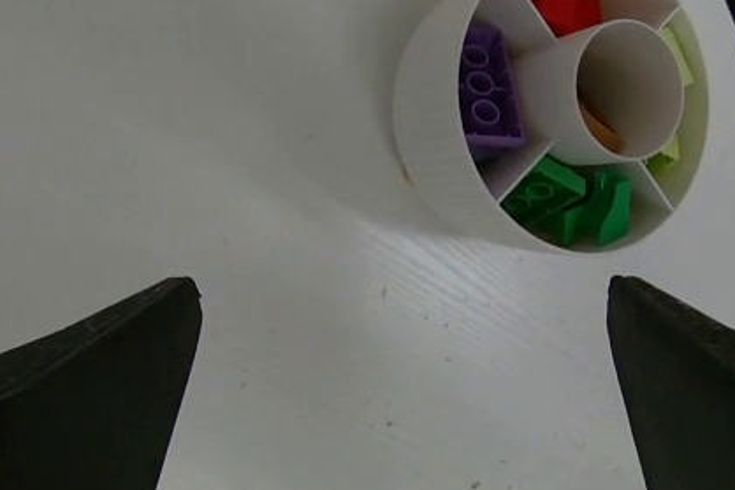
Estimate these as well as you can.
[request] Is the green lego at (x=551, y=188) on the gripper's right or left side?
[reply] right
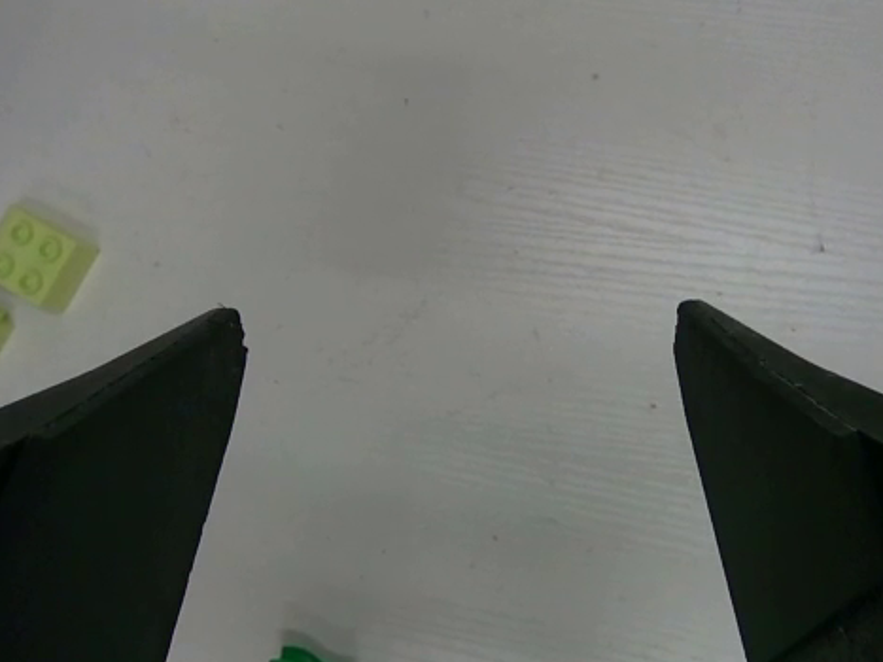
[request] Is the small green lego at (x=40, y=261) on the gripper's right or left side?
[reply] left
